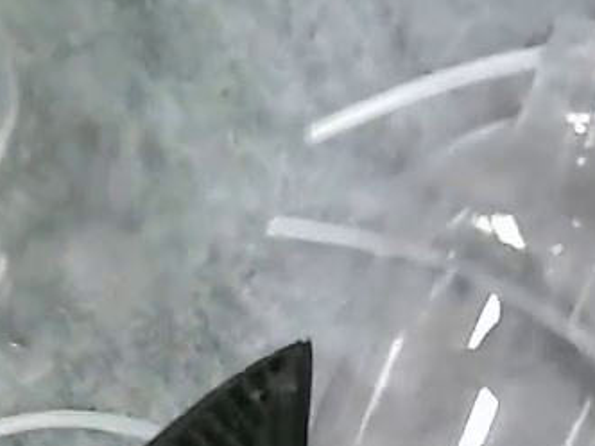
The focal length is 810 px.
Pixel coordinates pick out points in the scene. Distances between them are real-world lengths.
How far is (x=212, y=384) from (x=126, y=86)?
2.18 inches

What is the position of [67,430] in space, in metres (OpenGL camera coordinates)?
(-0.043, -0.039, -0.159)

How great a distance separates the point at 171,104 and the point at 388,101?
3.5cm

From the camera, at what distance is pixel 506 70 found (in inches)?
5.04

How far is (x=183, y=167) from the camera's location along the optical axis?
0.140 metres

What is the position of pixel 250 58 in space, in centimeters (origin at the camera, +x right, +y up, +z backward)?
(-0.7, 2.6, -13.3)

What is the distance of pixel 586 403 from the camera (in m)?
0.143

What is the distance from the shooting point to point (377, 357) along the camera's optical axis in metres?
0.146

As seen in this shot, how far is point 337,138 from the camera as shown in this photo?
13.5cm

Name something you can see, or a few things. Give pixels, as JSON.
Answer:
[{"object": "clear bottle", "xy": [506, 351]}]

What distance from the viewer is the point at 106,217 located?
0.145 meters

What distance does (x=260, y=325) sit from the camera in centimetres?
14.8

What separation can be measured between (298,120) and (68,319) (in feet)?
0.184

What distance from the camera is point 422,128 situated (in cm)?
13.3

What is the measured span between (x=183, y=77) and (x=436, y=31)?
1.63 inches
